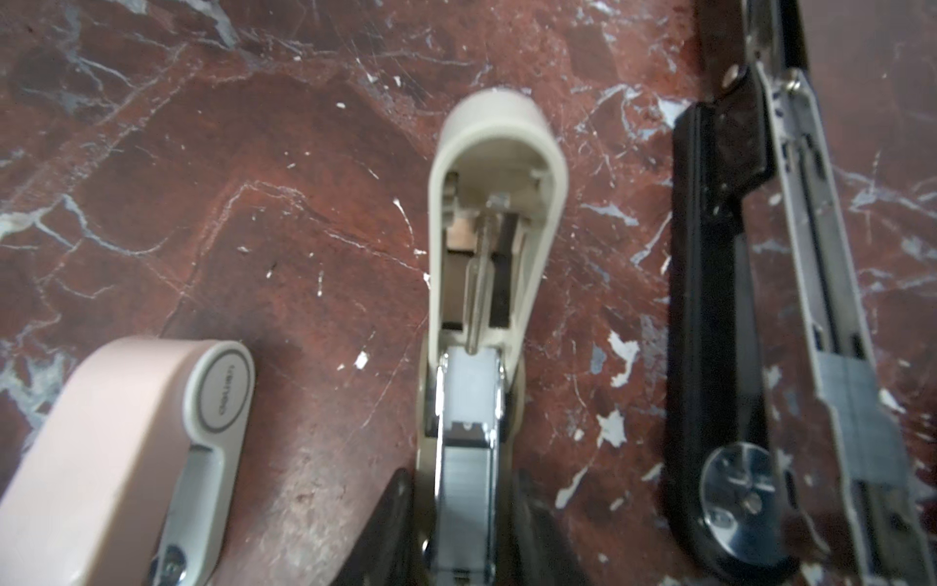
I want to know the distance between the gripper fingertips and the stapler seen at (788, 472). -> approximately 82 millimeters
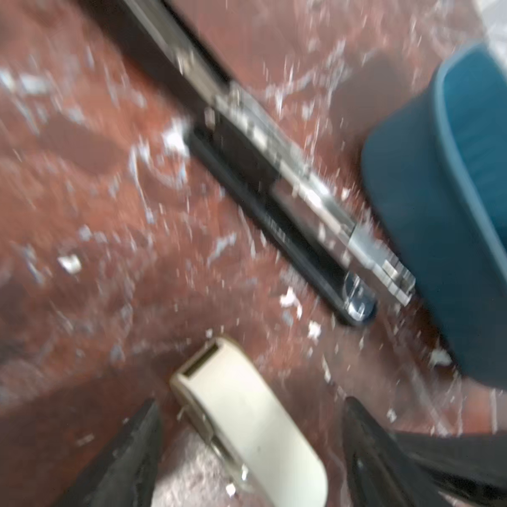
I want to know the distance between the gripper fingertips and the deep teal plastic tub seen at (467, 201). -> approximately 155 millimeters
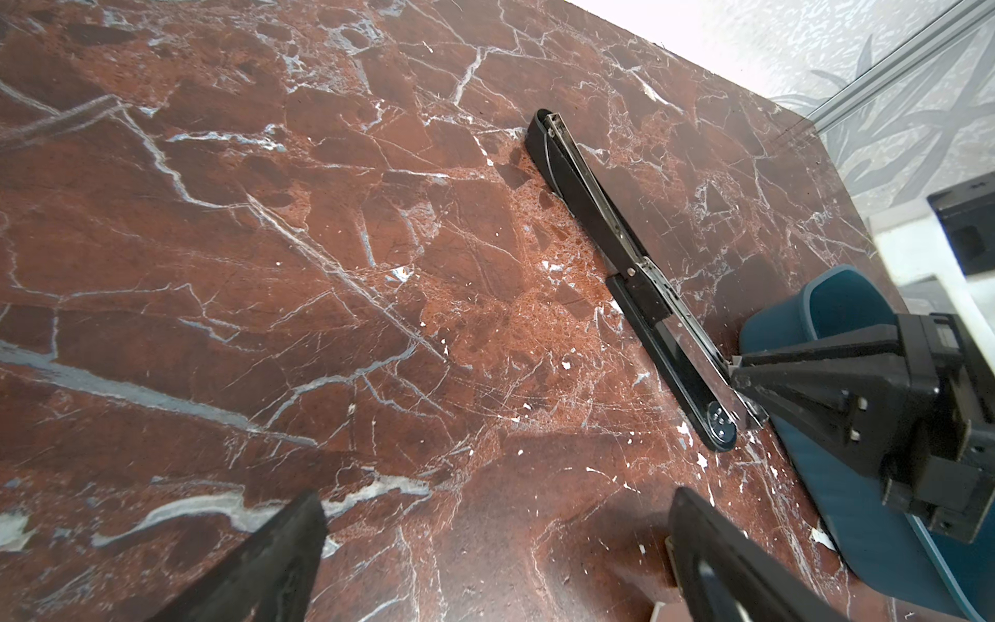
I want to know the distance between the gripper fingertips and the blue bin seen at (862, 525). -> approximately 339 millimeters
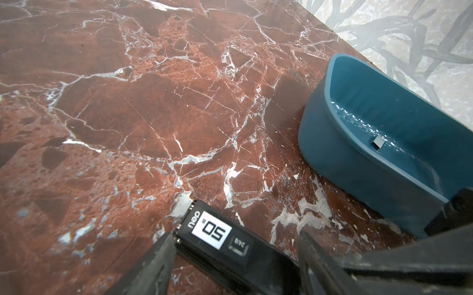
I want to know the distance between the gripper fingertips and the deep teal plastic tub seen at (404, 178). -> approximately 140 millimeters
